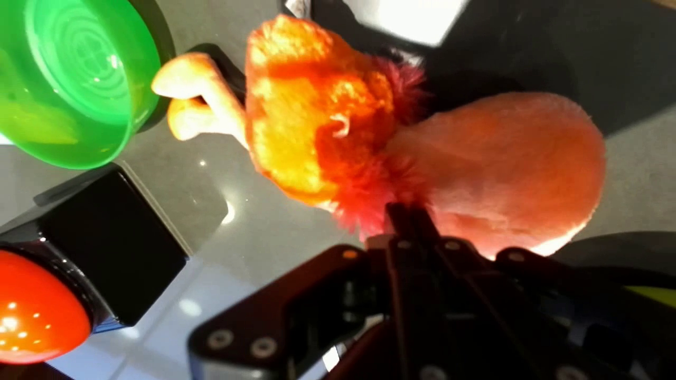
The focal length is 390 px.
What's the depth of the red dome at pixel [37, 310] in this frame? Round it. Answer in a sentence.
The red dome at pixel [37, 310] sits about 24 centimetres away.
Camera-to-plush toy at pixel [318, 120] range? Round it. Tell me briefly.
Estimated at 16 centimetres.
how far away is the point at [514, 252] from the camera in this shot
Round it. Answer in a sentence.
Its depth is about 12 centimetres.
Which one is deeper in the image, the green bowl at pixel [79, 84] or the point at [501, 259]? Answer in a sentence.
The green bowl at pixel [79, 84] is farther.
